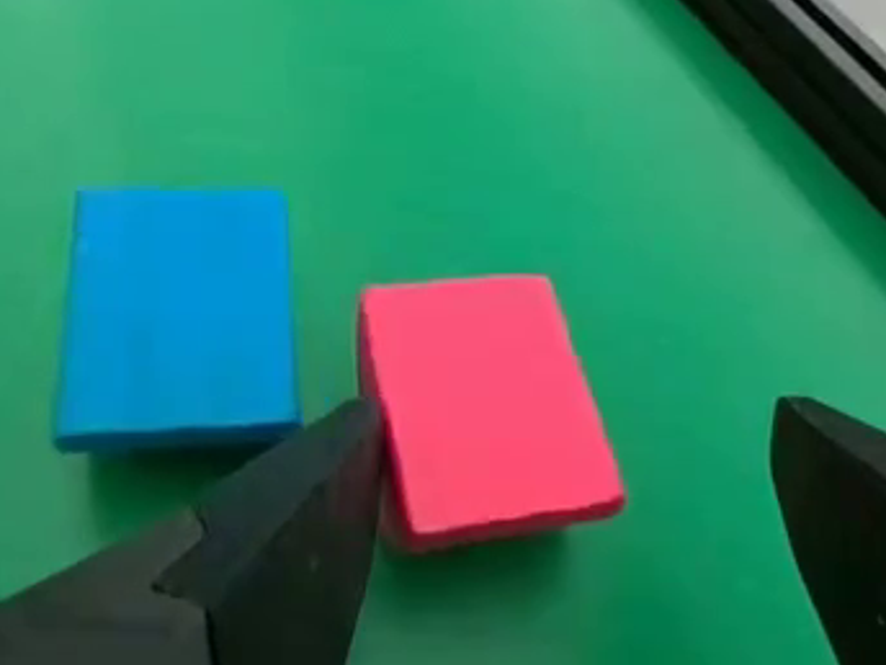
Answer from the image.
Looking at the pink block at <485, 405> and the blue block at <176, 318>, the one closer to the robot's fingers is the pink block.
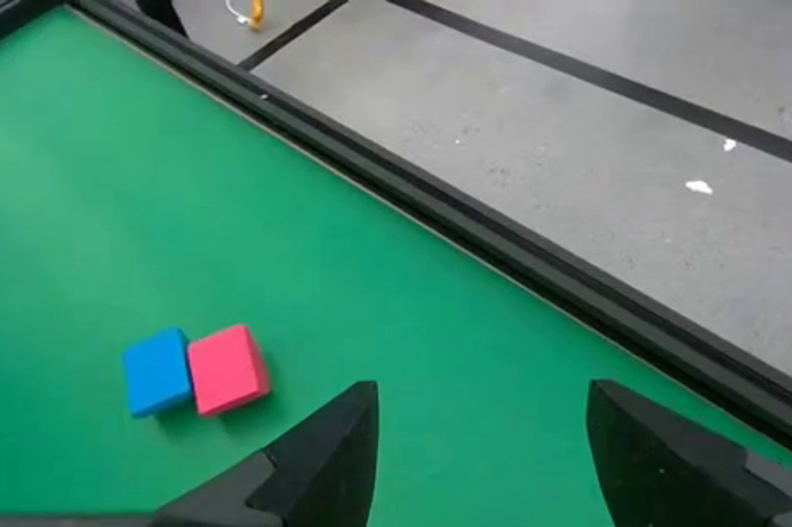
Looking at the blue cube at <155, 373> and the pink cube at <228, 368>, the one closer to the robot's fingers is the pink cube.
